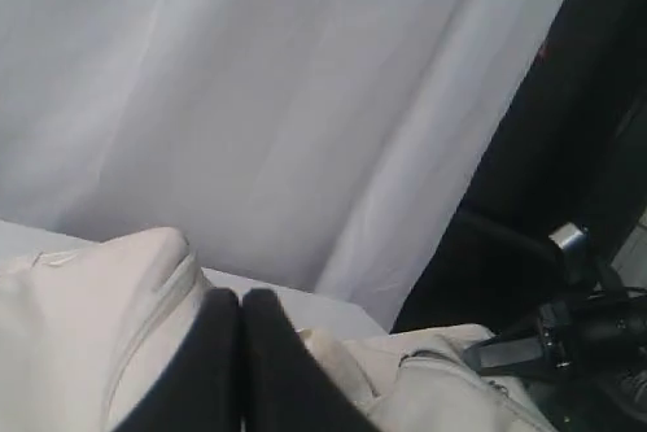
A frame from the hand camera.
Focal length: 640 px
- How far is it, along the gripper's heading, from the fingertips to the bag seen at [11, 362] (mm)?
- 213 mm
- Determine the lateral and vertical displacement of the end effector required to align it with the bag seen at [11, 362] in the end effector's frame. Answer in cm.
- 13.1 cm left / 17.0 cm down
